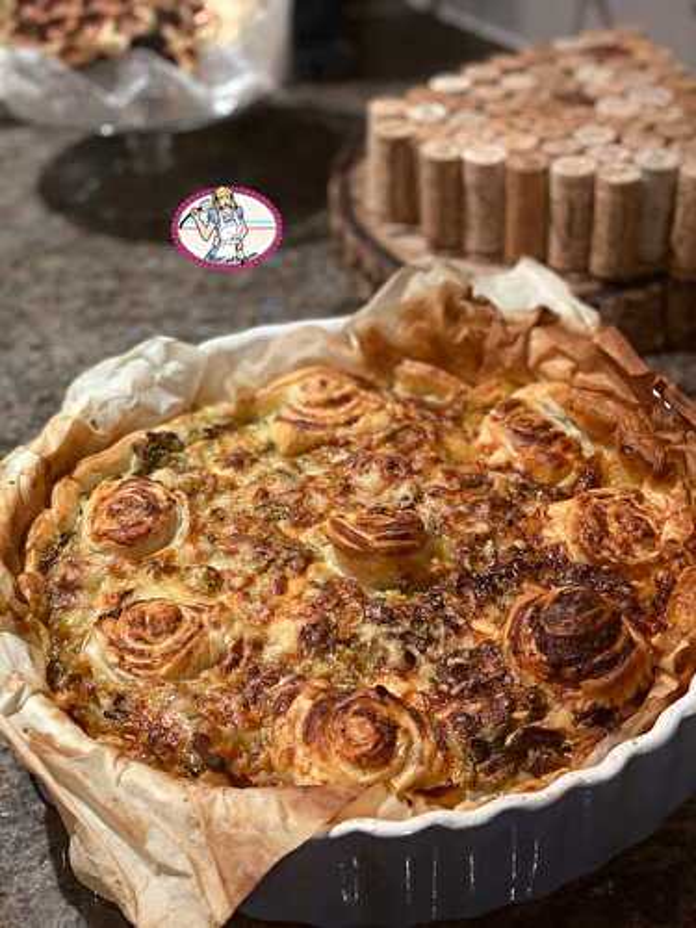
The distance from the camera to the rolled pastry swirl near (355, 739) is 734 mm.
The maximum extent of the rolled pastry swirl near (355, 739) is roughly 60 mm.
